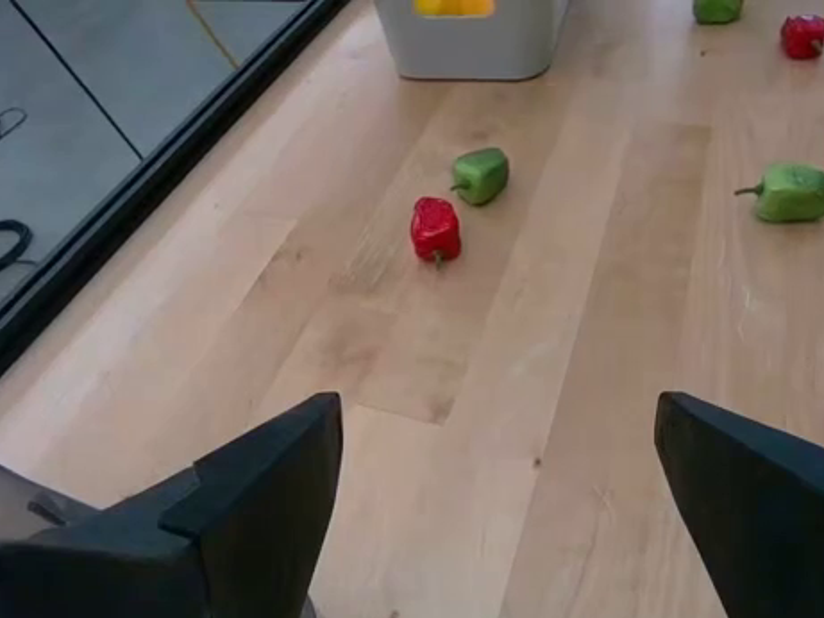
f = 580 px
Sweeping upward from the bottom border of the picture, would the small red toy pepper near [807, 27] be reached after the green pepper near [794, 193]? yes
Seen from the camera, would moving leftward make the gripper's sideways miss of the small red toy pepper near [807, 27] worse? yes
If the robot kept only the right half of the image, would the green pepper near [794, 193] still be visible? yes
